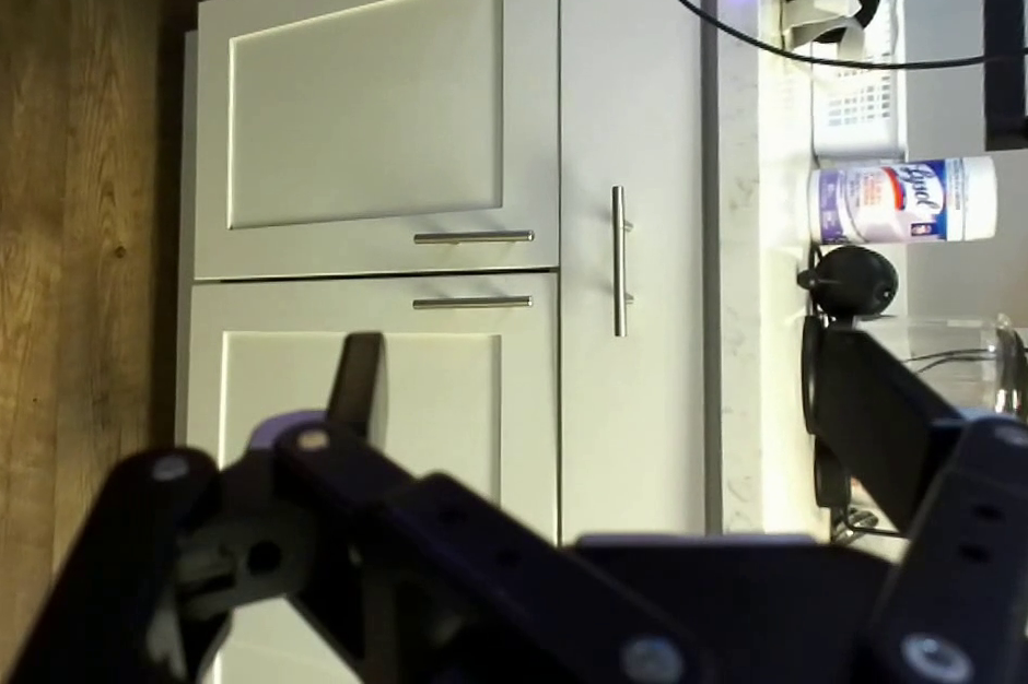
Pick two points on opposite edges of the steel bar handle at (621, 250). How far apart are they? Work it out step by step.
True size ~ 15.3 cm
Endpoints: (621, 186), (623, 335)
Size in pixels = sqrt((623 - 621)**2 + (335 - 186)**2) = 149 px
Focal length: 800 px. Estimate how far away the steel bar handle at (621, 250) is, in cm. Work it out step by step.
Depth = focal length * true size / size in pixels = 800 * 15.3 / 149 = 82.1 cm
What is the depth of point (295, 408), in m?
1.098
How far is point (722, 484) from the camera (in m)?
0.774
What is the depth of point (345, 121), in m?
1.067
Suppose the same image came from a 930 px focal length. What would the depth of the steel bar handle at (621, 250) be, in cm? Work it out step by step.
Depth = focal length * true size / size in pixels = 930 * 15.3 / 149 = 95.5 cm
